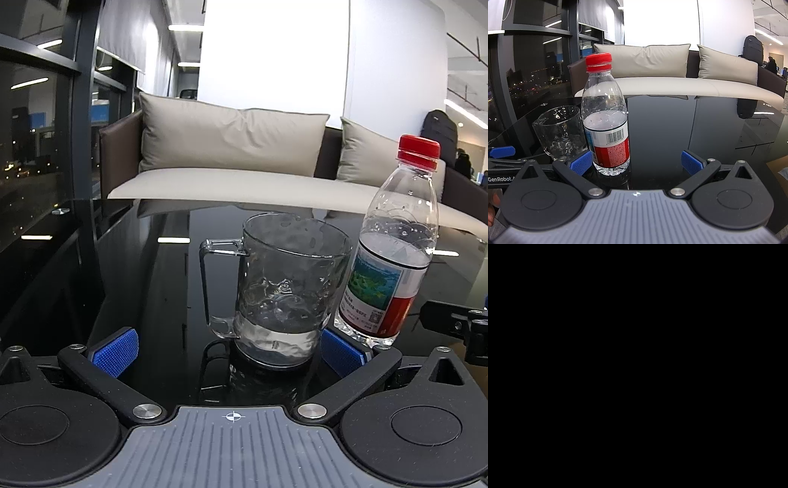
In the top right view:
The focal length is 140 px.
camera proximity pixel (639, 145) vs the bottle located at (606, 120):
bottle located at (606, 120)
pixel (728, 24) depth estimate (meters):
1.30
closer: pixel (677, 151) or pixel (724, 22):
pixel (677, 151)
